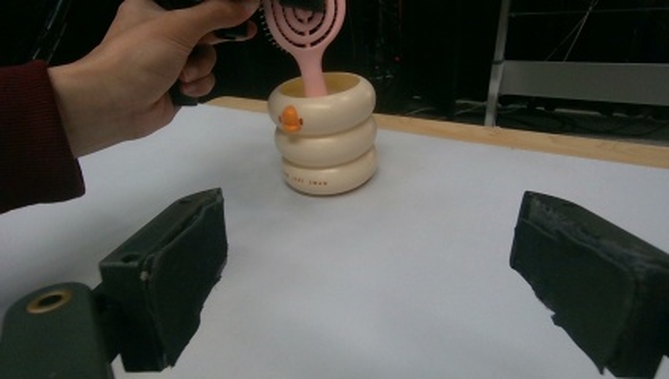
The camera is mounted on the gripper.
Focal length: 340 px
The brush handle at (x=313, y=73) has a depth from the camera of 12.2 inches.
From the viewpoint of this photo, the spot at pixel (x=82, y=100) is 8.3 inches away.
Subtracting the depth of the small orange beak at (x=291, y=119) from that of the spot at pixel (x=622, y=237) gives -8.9 inches.
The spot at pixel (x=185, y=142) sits 19.6 inches from the camera.
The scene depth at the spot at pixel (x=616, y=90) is 52.8 inches.
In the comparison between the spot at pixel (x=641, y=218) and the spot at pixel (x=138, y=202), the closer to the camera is the spot at pixel (x=641, y=218).
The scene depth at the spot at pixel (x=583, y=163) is 13.4 inches.
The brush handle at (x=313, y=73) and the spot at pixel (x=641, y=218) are 11.5 inches apart.
